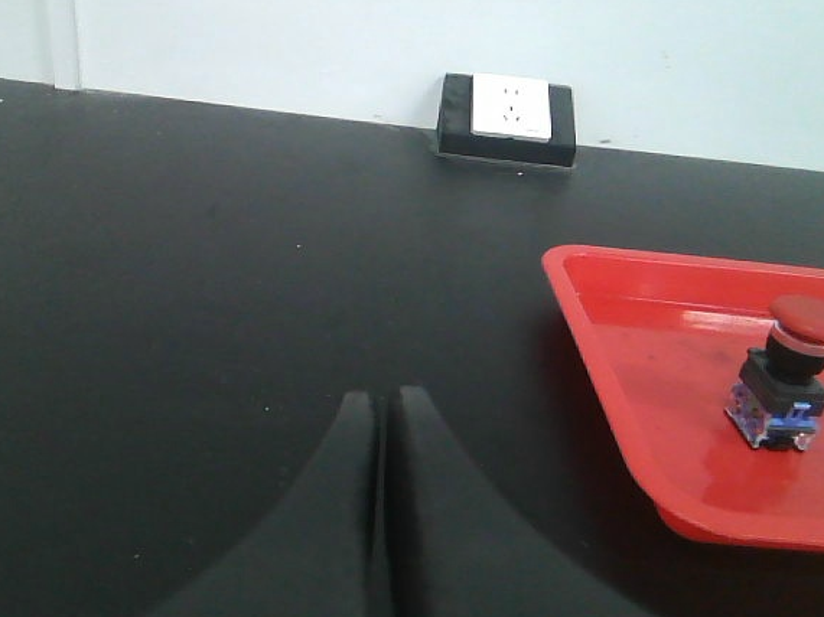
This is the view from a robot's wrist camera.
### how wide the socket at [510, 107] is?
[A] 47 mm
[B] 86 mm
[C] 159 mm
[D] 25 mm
B

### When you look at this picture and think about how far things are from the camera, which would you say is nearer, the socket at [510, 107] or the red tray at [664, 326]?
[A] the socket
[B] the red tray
B

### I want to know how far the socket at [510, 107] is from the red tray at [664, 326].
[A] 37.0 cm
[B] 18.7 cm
A

